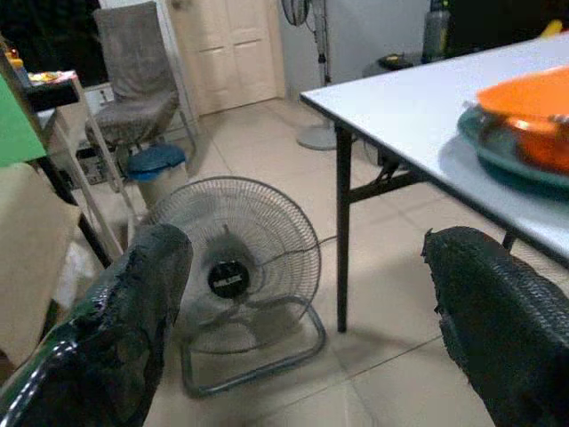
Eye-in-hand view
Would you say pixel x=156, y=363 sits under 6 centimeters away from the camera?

No

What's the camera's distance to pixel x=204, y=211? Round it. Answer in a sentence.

Pixel x=204, y=211 lies at roughly 80 centimeters from the camera.

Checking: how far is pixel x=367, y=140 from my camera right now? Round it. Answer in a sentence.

The z-distance from the camera to pixel x=367, y=140 is 49 centimeters.

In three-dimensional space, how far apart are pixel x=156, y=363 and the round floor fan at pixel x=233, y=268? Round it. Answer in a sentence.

A string stretched from pixel x=156, y=363 to the round floor fan at pixel x=233, y=268 would measure 76 centimeters.

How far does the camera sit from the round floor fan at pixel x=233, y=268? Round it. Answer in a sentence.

The z-distance from the camera to the round floor fan at pixel x=233, y=268 is 82 centimeters.

